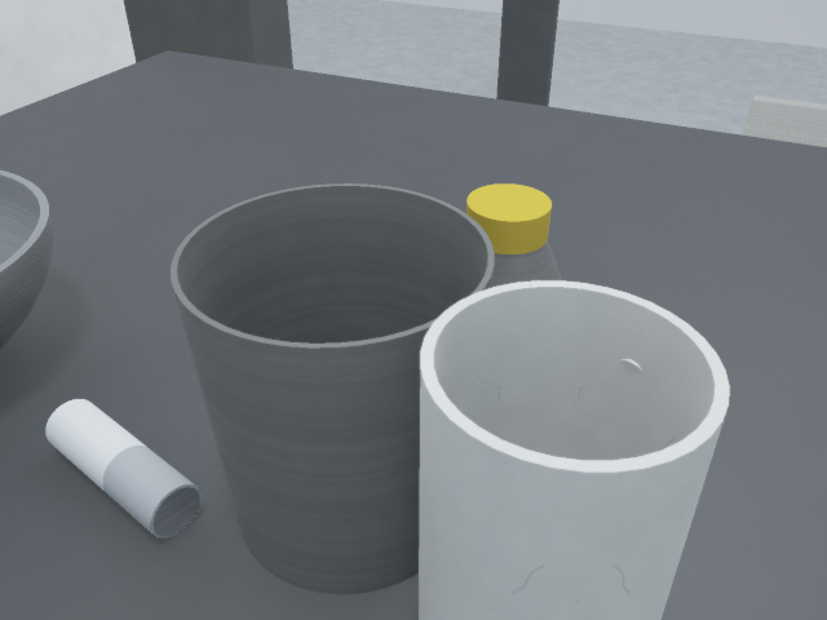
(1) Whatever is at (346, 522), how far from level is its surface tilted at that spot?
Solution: 87°
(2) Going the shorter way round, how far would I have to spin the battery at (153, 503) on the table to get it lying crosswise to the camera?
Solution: 40°
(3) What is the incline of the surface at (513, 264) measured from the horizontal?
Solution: 66°
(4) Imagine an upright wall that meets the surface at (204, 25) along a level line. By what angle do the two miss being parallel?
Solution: 0°
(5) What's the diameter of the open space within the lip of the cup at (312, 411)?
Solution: 0.090 m
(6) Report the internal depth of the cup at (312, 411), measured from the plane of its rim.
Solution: 0.097 m
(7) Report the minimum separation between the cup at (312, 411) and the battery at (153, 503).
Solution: 0.011 m
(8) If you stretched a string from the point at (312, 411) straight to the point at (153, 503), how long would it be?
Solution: 0.093 m
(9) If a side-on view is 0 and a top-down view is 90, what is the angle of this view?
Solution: 34°
